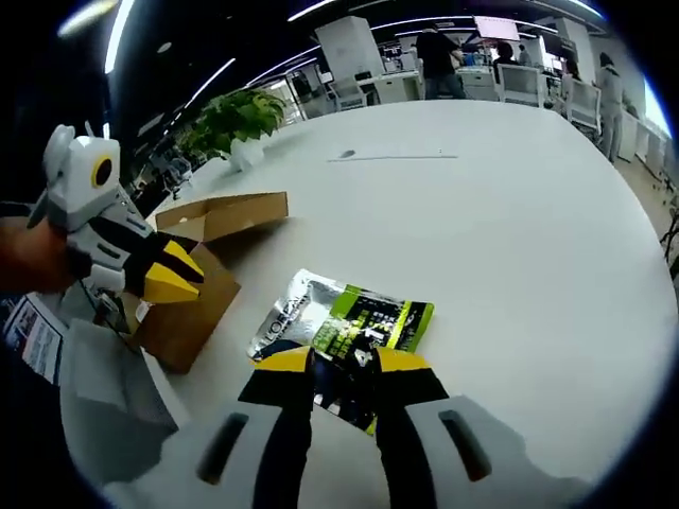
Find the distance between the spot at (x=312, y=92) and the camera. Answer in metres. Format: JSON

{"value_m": 4.948}

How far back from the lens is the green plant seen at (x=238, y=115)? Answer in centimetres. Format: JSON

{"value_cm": 58.5}

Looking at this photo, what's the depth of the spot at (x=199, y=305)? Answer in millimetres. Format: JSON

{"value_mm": 232}

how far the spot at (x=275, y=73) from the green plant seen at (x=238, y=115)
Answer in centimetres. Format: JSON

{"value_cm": 632.7}

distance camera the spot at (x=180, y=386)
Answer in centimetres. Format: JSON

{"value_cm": 19.7}

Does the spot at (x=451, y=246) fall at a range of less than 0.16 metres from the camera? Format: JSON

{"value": false}

